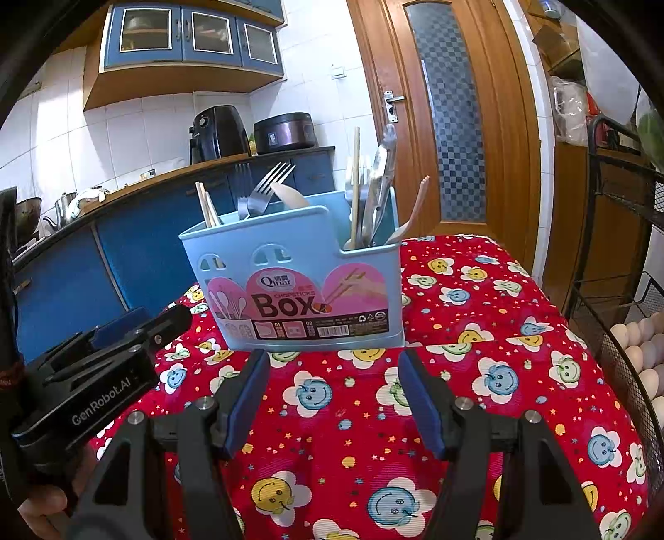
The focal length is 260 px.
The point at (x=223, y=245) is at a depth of 19.0 cm.
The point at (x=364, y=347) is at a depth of 22.4 cm.
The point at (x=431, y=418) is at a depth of 7.2 cm.
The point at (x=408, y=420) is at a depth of 15.5 cm.
